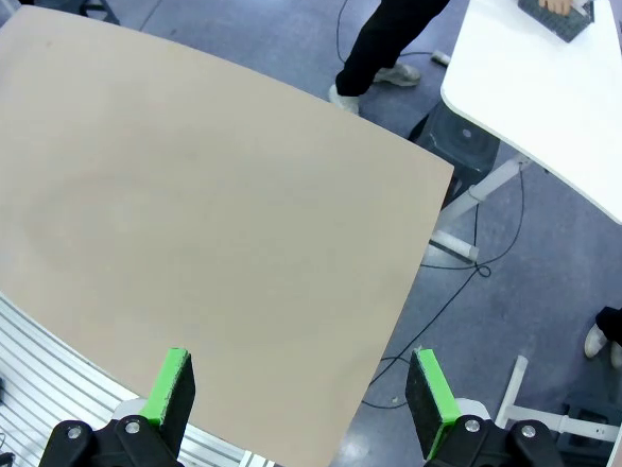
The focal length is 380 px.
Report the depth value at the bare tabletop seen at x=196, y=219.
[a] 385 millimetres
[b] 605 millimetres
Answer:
[b]
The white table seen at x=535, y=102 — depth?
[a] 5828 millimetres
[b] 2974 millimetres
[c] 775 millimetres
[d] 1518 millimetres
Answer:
[c]
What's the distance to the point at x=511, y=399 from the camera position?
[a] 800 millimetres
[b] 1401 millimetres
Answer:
[b]
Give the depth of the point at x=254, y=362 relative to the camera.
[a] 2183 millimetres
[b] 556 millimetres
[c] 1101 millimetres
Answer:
[b]
